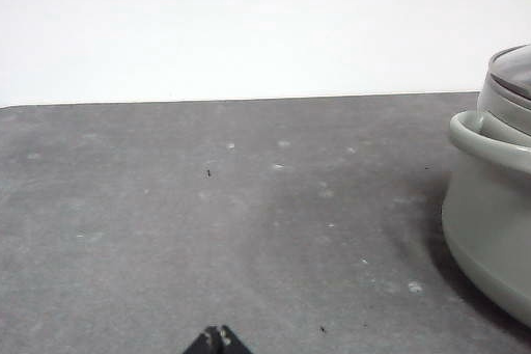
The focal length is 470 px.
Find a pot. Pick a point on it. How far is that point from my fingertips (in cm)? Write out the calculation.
Where the fingertips would meet: at (216, 341), depth ≈ 13.3 cm
Pot: at (500, 236), depth ≈ 28.8 cm
Forward = object depth − fingertip depth = 28.8 − 13.3 = 15.5 cm
Right of the fingertips ≈ 17.2 cm
Down from the fingertips ≈ -3.3 cm
Straight-line distance = √(forward² + right² + down²) = √(15.5² + 17.2² + (-3.3)²) = 23.4 cm
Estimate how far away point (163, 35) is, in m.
0.693
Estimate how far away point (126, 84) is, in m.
0.726
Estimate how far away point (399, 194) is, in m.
0.474
